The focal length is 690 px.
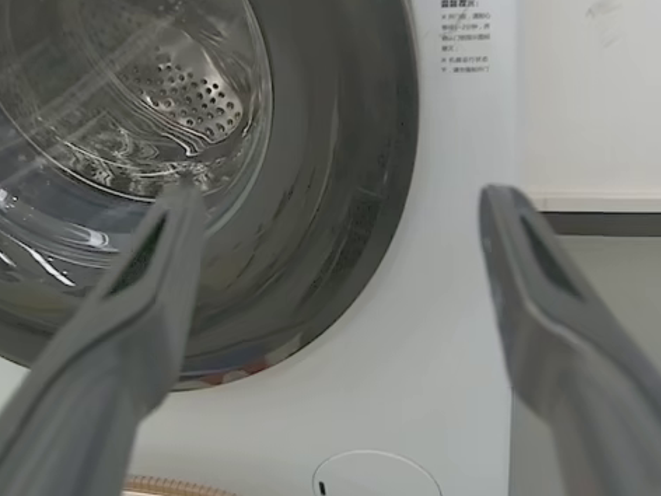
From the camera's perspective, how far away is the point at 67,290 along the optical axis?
0.541 m

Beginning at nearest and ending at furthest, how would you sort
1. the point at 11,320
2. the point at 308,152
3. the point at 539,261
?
the point at 539,261 < the point at 308,152 < the point at 11,320

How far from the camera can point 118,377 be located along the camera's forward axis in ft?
0.271

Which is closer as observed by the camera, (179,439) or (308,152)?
(308,152)

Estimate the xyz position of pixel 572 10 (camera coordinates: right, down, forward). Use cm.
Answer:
(34.6, -34.1, 95.4)

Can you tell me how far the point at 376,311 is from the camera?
0.529m

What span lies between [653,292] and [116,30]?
83.3cm

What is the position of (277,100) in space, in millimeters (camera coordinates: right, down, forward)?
(-34, -95, 431)

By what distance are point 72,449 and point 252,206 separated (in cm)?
41.1

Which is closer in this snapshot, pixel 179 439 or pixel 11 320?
pixel 11 320

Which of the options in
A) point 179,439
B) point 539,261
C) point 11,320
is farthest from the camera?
point 179,439

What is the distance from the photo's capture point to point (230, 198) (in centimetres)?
50.4

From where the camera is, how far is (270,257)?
0.480 m

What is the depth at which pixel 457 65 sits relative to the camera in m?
0.417

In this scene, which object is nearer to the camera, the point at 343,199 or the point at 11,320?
the point at 343,199

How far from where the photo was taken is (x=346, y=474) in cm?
63.1

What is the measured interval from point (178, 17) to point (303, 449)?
380 millimetres

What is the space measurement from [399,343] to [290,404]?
118mm

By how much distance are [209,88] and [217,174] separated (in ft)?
0.219

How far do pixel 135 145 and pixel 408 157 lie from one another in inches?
9.71

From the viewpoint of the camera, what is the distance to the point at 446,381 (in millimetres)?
555

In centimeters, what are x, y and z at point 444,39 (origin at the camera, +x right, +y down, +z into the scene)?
(6.9, -12.8, 41.0)

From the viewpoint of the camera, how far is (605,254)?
108.8 centimetres
